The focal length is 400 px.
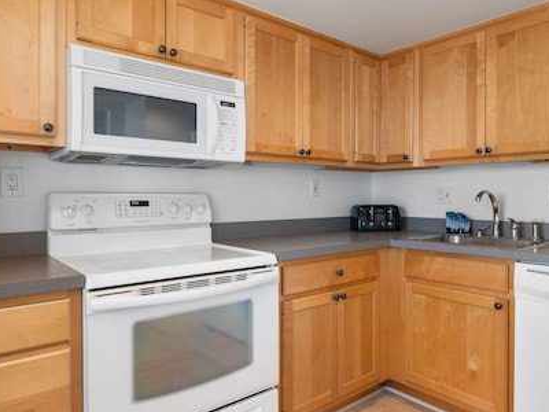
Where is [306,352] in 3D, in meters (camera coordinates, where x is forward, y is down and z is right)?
(1.97, 0.71, 0.16)

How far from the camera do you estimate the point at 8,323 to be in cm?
118

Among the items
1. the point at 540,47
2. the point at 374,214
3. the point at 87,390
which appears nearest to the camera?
the point at 87,390

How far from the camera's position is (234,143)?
76.2 inches

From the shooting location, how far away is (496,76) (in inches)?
85.5

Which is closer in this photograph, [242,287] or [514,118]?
[242,287]

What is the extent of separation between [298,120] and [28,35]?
1.32 metres

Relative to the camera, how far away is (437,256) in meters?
2.14

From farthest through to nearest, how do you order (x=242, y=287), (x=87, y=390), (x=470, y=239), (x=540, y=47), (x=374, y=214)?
(x=374, y=214) > (x=470, y=239) > (x=540, y=47) > (x=242, y=287) > (x=87, y=390)

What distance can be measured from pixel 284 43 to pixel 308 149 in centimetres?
59

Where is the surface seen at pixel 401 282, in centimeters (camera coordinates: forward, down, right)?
(231, 43, 73)

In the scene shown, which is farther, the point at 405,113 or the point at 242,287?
the point at 405,113

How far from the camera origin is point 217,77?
1.90 meters

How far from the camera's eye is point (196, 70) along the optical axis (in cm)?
186

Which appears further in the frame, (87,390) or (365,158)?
(365,158)

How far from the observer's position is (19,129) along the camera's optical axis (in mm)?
1455

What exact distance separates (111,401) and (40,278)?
47 centimetres

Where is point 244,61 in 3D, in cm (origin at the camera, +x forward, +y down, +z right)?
(202, -74, -15)

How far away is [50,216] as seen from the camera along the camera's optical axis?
172 cm

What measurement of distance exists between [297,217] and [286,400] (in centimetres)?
115

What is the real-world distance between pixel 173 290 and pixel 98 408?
17.1 inches

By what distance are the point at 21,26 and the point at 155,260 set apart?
1.00 m

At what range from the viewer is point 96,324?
1.31 metres
